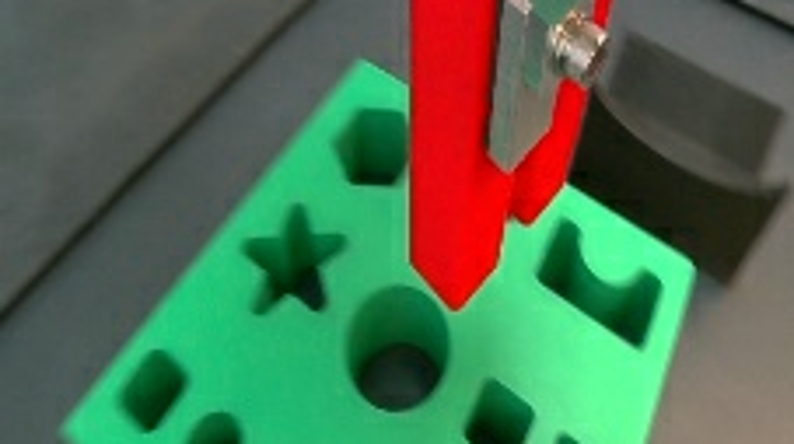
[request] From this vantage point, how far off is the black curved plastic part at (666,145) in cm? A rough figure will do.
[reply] 40 cm.
